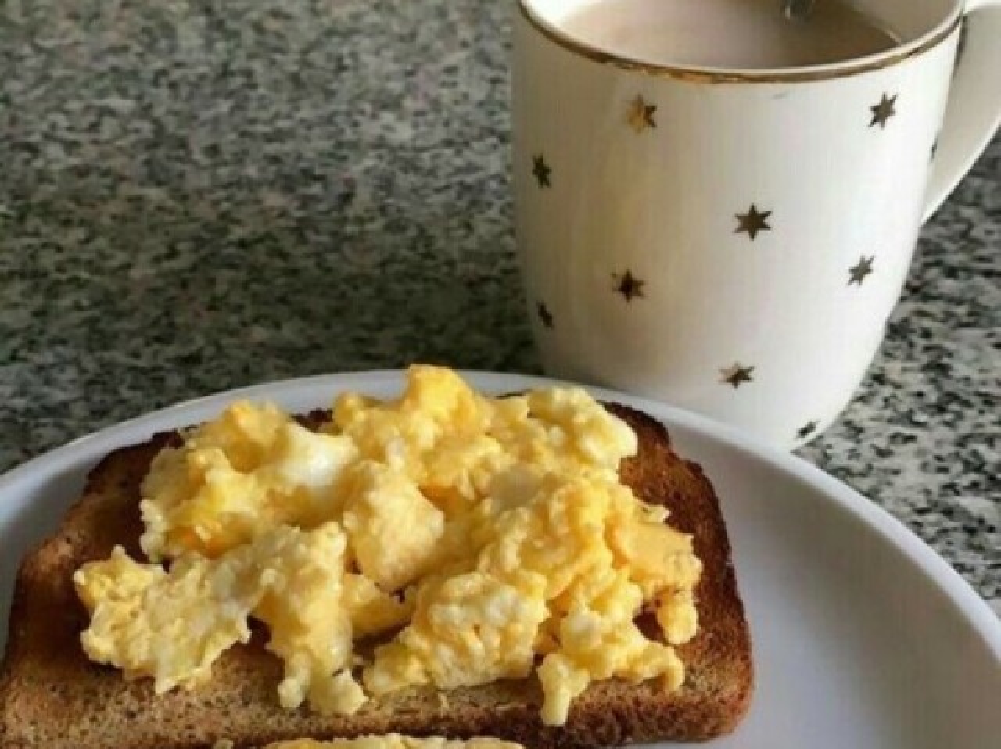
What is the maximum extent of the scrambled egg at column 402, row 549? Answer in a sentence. It comes to about 9.8 cm.
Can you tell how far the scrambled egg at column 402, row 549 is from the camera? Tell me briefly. Roughly 39.1 cm from the viewpoint.
